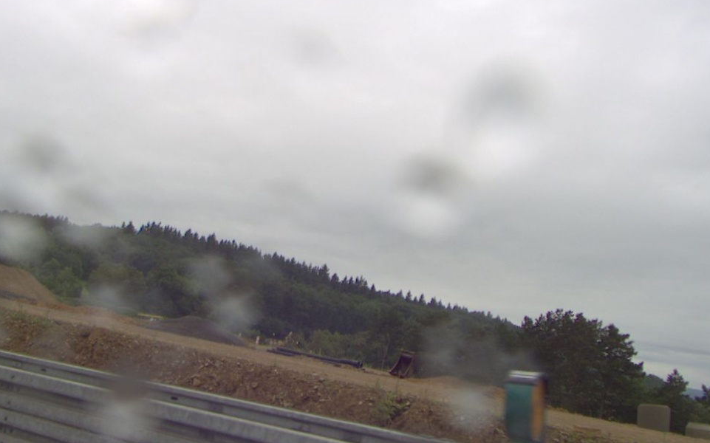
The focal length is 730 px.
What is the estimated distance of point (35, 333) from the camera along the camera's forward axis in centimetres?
1644

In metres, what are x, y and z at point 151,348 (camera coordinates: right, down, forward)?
(-4.42, 2.64, 15.28)

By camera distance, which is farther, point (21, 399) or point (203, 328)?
point (203, 328)

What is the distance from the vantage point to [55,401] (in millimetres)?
5135

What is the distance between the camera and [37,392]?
5246 mm

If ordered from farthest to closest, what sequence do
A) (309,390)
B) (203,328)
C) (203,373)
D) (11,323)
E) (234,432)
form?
(203,328) > (11,323) > (203,373) > (309,390) > (234,432)

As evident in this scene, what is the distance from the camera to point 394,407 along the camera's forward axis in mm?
12552

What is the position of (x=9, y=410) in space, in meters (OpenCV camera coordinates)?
(-2.68, 1.40, 5.28)

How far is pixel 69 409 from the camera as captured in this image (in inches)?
197

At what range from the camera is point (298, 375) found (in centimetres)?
1379

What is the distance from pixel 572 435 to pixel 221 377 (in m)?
6.57

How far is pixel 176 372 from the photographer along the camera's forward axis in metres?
14.5

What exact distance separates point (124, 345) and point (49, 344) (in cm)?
190

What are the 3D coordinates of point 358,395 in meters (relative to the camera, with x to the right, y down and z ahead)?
(0.06, 2.98, 12.78)

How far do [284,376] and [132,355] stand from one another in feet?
12.5

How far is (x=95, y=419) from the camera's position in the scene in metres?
4.85

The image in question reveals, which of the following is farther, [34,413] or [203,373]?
[203,373]

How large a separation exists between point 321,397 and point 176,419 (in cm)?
867

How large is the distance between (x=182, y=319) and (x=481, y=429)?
26121mm

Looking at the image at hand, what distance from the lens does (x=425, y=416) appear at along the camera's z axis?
471 inches

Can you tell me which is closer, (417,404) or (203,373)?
(417,404)

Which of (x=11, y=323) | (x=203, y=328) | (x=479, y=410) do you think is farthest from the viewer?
(x=203, y=328)

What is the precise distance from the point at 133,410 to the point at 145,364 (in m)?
10.8
